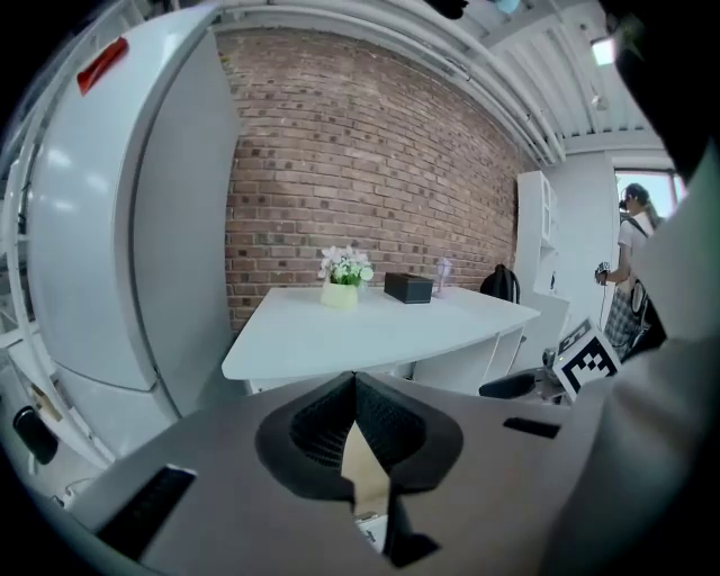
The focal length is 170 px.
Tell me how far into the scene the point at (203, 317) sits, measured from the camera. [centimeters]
Close to 43.9 cm.
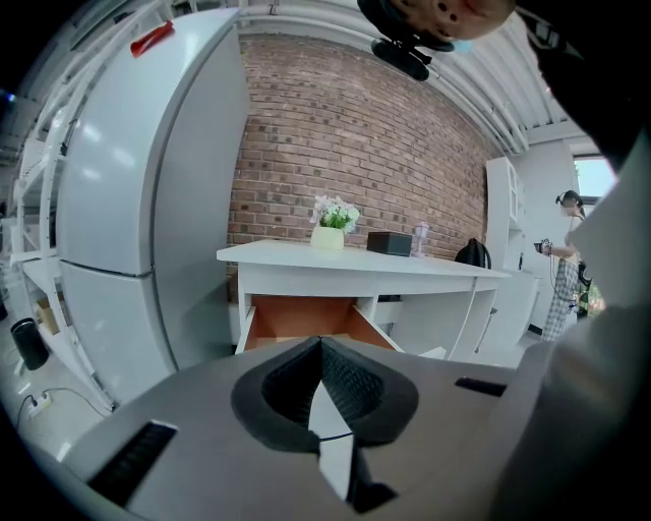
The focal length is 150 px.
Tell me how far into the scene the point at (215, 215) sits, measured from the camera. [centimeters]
Close to 54.7 cm.
